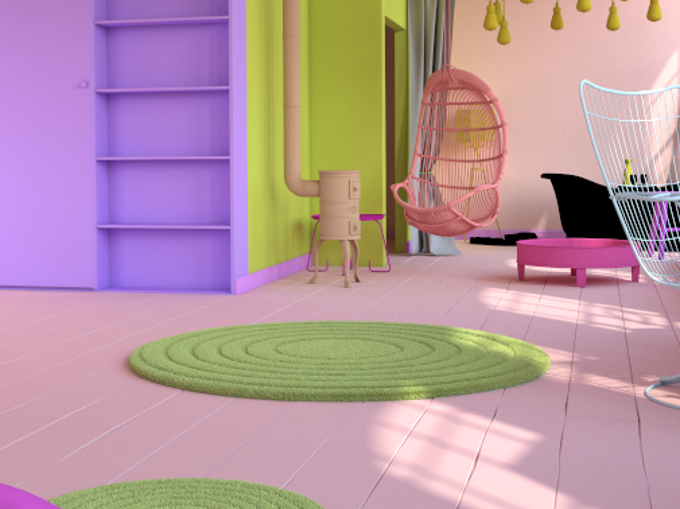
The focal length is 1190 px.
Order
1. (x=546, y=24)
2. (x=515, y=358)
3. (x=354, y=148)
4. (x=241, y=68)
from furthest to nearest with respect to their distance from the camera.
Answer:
(x=546, y=24) > (x=354, y=148) > (x=241, y=68) > (x=515, y=358)

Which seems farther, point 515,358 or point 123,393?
point 515,358

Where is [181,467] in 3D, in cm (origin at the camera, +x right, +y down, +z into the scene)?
(-48, 65, 364)

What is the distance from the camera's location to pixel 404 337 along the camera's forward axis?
5869 mm

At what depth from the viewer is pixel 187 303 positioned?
758 cm

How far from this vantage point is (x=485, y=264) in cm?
1021

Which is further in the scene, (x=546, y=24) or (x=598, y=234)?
(x=546, y=24)

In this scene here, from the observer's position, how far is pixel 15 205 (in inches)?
326

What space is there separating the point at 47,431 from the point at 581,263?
514 cm

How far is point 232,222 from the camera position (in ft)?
26.3

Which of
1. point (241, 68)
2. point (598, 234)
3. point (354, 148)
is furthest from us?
point (598, 234)

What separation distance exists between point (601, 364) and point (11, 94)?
4.74m

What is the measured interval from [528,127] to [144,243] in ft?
19.0

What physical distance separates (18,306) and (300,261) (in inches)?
114

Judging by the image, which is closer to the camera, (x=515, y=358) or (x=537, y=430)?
(x=537, y=430)

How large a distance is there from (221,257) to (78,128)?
134cm

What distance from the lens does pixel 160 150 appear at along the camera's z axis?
8.31 metres

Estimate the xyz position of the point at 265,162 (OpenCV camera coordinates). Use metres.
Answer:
(-0.55, -0.68, 8.75)

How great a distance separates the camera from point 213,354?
534 centimetres

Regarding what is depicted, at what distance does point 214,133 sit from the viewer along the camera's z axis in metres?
8.22

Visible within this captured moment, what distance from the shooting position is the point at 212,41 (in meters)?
8.16

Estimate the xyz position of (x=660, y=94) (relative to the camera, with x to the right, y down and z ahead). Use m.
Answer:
(3.34, -1.67, 12.60)

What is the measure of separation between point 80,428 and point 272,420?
677mm
